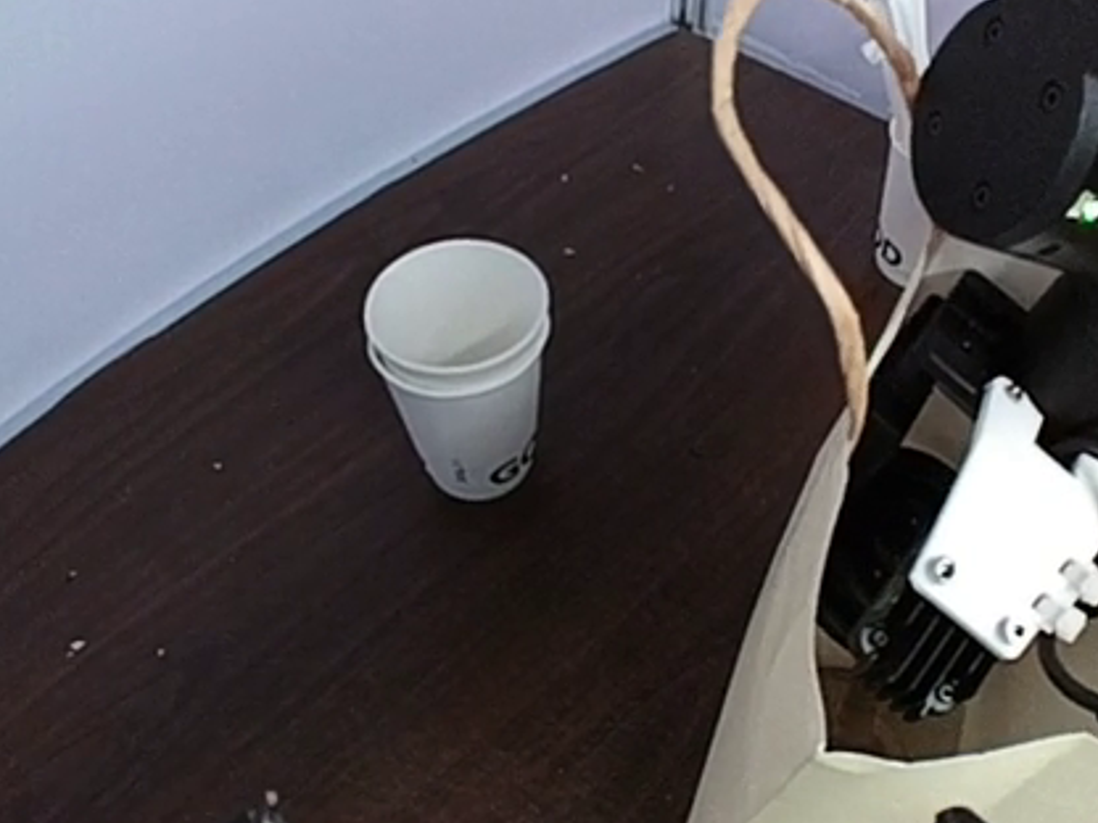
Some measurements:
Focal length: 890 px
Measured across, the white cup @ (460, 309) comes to 7.5 cm.
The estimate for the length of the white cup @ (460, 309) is 13.8 cm.
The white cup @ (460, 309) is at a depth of 44.6 cm.
